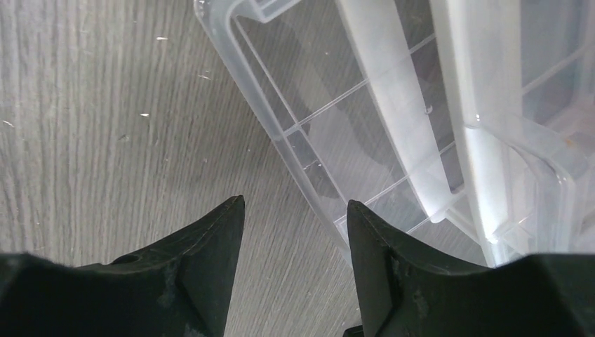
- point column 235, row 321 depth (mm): 236
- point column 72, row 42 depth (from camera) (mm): 116
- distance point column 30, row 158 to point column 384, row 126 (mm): 184
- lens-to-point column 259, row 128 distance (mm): 163
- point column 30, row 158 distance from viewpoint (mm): 130
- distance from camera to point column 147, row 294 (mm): 56
